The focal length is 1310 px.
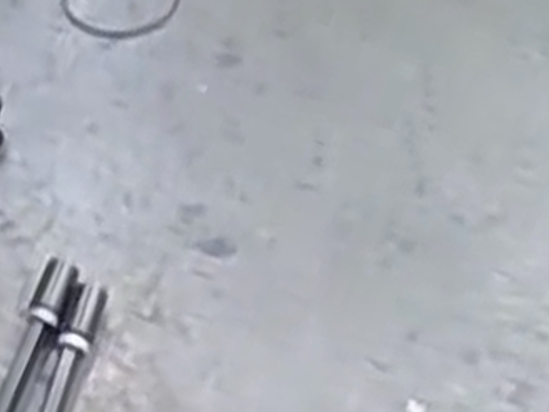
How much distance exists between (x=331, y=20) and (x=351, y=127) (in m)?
0.09

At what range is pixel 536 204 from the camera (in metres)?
0.72

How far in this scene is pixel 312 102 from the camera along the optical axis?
2.475 feet

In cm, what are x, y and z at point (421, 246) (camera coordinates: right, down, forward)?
(7.4, 2.1, 69.1)

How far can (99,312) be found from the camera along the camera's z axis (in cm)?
64.6

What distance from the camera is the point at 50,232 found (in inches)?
27.09

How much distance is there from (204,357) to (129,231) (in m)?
0.09

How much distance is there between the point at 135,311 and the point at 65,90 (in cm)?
16.0

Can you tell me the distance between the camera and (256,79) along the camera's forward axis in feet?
2.50

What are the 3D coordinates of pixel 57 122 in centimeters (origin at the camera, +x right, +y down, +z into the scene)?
(-12.2, -4.8, 73.5)

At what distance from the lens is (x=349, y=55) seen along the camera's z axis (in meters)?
0.78

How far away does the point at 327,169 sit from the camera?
0.72 meters

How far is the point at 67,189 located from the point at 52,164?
0.065 ft

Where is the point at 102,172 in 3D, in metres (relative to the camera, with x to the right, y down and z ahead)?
(-0.094, -0.019, 0.717)

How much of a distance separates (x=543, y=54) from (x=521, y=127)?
5.8cm

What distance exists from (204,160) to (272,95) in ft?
0.20

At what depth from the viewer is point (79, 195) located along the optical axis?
0.70m

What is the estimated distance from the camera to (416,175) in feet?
2.36
